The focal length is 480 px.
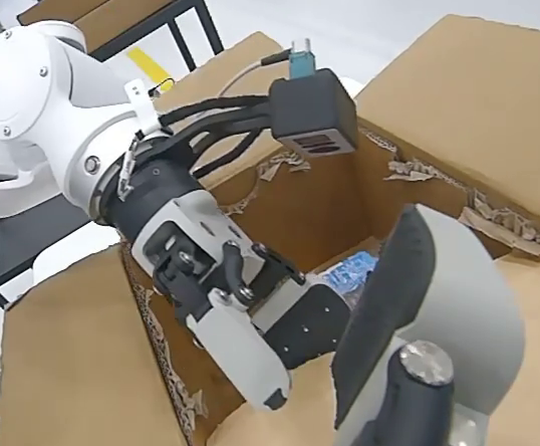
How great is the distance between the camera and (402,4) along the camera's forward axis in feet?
7.071

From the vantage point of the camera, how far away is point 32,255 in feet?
3.354

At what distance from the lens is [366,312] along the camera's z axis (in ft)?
0.321

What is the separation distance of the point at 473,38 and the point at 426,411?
0.407 m

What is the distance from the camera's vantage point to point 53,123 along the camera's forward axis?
0.909 feet

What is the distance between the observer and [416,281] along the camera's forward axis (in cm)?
8.7

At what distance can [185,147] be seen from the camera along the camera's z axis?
0.945 feet

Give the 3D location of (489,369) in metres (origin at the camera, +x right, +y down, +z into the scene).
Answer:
(0.034, 0.023, 0.085)

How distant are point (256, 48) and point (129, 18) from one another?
54.6 centimetres

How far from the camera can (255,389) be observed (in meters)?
0.212

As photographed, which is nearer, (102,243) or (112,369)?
(112,369)

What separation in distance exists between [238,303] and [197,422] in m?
0.111

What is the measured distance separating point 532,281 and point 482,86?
15.6 cm

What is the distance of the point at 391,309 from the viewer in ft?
0.297

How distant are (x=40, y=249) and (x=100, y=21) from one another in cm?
51.7

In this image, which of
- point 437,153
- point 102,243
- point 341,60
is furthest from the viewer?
point 341,60

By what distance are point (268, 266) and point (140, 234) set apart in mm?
86

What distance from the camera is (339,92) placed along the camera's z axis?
0.260 metres

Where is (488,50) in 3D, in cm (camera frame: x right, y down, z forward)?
(16.9, -13.2, 39.8)

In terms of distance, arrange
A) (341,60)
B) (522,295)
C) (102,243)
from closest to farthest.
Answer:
(522,295), (102,243), (341,60)

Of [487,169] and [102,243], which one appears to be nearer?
[487,169]

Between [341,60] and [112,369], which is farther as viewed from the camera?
[341,60]

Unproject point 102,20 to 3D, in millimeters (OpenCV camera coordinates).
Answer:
(-317, -384, 873)
